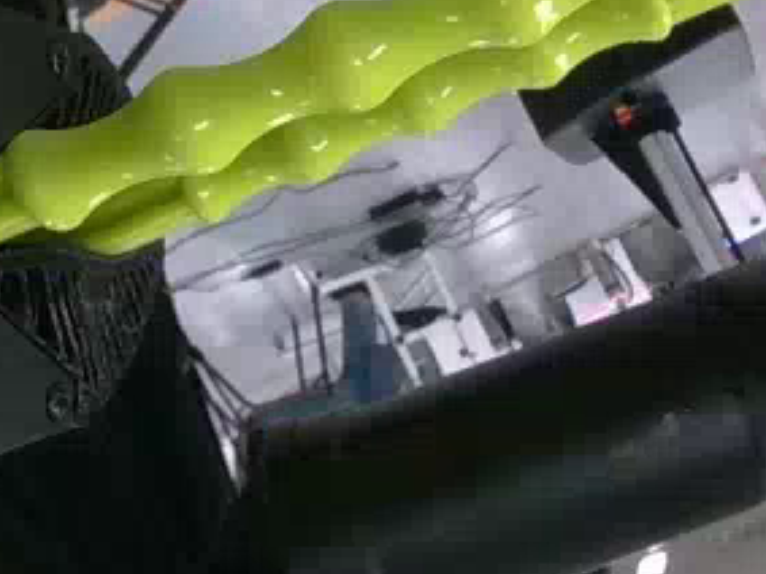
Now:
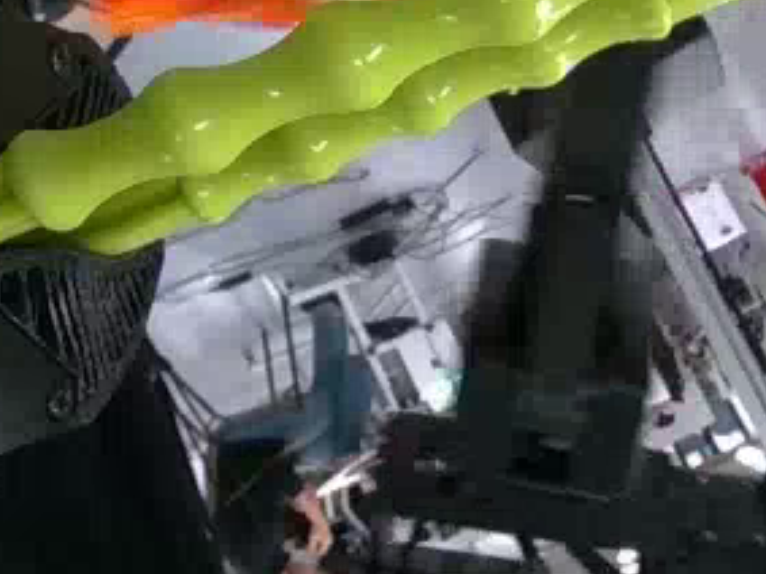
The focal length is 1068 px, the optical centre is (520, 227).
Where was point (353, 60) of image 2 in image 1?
moved
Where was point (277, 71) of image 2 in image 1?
moved
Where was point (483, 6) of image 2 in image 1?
moved
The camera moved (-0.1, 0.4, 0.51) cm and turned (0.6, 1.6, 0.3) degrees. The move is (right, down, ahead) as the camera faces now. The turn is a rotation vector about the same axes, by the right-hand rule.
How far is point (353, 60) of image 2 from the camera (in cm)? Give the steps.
Match in image 1: it moved, so can't triangulate
Depth by eye: about 13.3 cm
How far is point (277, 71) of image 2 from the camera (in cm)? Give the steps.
Match in image 1: it moved, so can't triangulate
Depth by eye: about 13.5 cm
